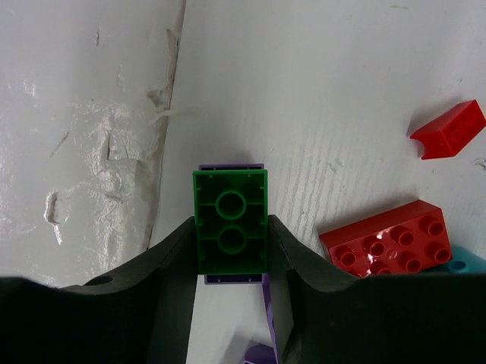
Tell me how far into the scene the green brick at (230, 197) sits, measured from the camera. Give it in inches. It's roughly 5.5 in from the lens.
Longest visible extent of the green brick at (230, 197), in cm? Best guess, 4.7 cm.
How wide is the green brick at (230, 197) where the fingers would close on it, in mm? Probably around 32 mm.
